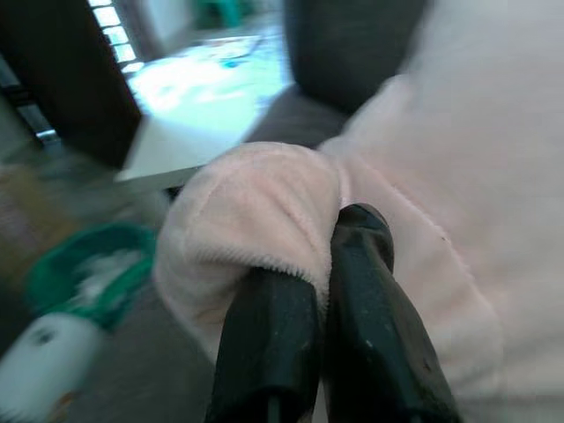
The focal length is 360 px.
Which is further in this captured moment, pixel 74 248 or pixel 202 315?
pixel 74 248

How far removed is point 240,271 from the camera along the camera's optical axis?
0.227ft

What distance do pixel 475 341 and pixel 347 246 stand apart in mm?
41

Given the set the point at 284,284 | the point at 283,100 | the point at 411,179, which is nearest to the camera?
the point at 284,284

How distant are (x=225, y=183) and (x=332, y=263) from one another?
0.093ft

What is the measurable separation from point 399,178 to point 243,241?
0.059 m

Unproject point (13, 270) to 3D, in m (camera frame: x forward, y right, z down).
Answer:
(0.836, -0.635, 0.145)

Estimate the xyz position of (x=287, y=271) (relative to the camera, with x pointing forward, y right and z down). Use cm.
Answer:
(6.4, 0.0, 1.1)

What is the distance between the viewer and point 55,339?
454 mm

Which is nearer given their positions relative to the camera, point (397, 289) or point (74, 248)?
point (397, 289)

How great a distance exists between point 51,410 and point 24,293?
51.2 cm

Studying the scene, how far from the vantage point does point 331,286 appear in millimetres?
66

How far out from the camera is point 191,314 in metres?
0.085

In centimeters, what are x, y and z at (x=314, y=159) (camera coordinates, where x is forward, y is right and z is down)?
(9.3, 0.8, -1.3)

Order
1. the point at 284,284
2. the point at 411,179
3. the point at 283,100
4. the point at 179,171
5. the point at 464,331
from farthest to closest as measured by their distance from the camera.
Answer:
the point at 179,171
the point at 283,100
the point at 411,179
the point at 464,331
the point at 284,284

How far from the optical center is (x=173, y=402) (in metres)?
0.240

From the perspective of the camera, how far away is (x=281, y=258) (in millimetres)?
64

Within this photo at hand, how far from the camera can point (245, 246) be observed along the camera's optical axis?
0.217 feet

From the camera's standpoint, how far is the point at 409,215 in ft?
0.322

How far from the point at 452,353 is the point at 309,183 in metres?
0.051

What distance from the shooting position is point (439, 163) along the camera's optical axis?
108 millimetres

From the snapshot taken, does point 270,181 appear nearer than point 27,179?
Yes

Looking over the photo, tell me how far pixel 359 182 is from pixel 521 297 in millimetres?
49
